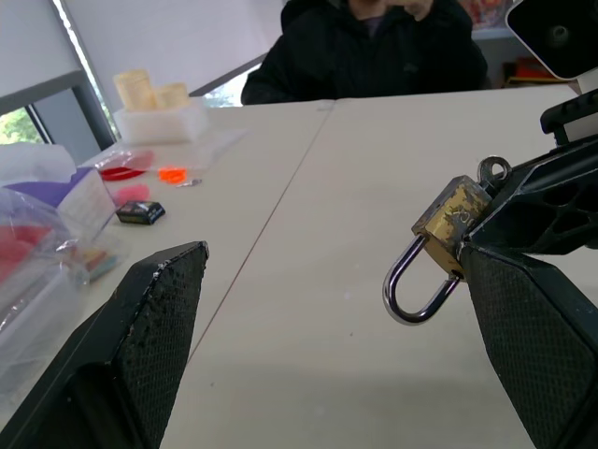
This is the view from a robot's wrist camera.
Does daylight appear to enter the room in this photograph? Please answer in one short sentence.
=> Yes, bright daylight is visible through the windows in the background.
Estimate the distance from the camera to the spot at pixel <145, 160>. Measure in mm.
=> 518 millimetres
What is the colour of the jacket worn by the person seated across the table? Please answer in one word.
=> Black
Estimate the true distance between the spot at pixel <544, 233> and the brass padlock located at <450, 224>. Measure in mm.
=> 25 millimetres
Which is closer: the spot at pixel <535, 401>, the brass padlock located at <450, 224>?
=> the spot at pixel <535, 401>
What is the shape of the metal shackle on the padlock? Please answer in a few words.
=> A curved U shape
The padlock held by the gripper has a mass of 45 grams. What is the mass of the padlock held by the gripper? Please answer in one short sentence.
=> The padlock has a mass of 45 grams.
